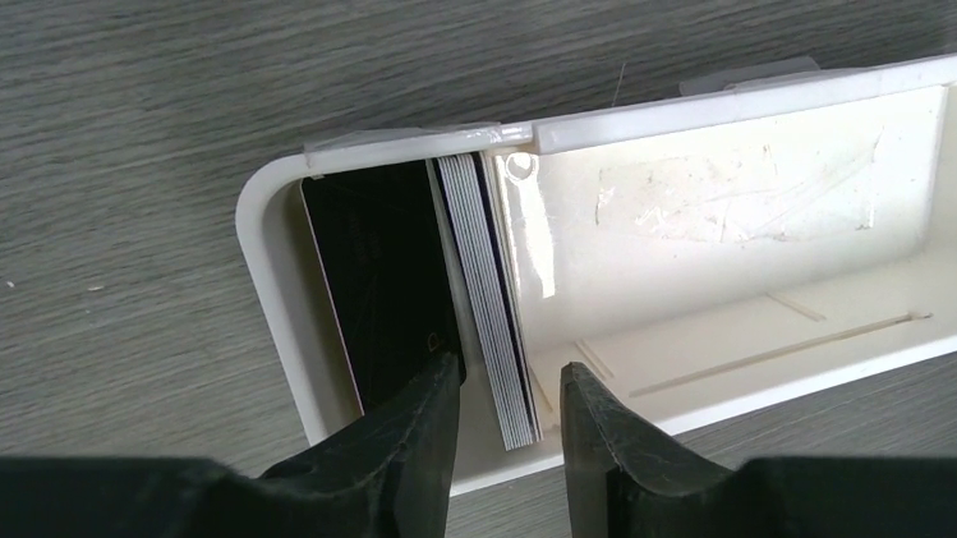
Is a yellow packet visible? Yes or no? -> No
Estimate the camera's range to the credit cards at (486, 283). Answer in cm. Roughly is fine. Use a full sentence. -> The camera depth at the credit cards at (486, 283) is 14cm.
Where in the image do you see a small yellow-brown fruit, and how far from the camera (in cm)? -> I don't see the small yellow-brown fruit anywhere in the frame.
